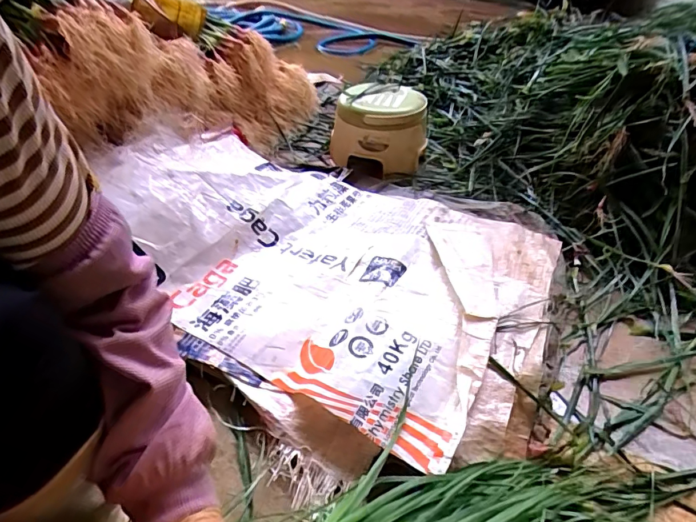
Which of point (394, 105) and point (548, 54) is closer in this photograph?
point (394, 105)

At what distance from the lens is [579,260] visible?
98.7cm

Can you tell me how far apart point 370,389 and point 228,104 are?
0.951 m

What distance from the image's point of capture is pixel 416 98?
1264 mm

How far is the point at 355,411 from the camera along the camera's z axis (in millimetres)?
609

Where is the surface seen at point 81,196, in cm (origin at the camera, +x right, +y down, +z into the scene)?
(-17.1, -4.1, 28.7)

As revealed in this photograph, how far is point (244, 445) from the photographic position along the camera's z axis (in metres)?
0.638

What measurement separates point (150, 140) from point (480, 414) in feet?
2.931

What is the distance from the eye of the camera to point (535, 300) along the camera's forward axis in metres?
0.805

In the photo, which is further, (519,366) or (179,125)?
(179,125)

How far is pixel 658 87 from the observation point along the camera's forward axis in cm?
103.2

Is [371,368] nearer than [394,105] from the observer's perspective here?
Yes

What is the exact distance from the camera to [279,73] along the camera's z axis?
1445 millimetres

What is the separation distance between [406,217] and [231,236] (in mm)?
378

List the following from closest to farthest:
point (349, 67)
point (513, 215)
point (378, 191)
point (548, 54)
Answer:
point (513, 215), point (378, 191), point (548, 54), point (349, 67)

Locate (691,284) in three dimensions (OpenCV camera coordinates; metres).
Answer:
(0.698, 0.047, 0.909)

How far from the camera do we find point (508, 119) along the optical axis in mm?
1336

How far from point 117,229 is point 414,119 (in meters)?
1.014

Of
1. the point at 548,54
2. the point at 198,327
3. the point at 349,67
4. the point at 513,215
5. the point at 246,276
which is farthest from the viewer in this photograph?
the point at 349,67

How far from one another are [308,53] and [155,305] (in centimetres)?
228.6

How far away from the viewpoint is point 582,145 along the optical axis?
1098mm

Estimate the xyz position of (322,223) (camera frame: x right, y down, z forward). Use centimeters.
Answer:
(-5.8, -8.3, 99.2)

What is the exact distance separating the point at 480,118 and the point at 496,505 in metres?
1.185
